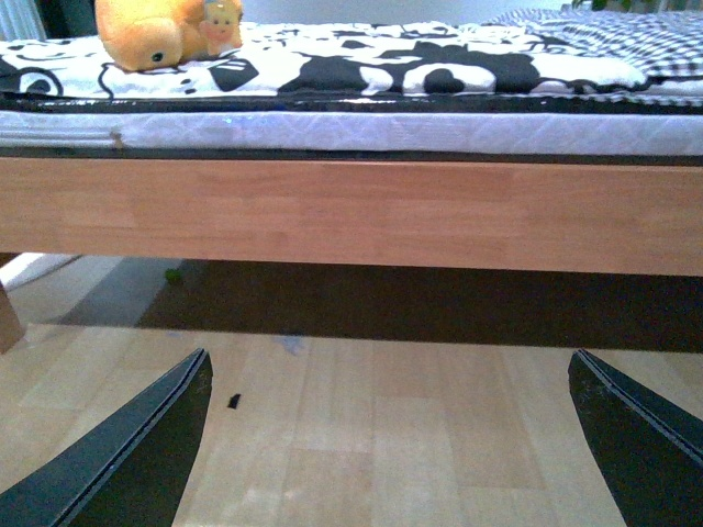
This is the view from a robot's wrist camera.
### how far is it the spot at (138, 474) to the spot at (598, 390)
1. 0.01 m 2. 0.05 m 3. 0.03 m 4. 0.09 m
4

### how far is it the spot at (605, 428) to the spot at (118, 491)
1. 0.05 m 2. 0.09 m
2

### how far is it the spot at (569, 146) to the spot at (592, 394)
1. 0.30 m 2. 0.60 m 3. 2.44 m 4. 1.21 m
2

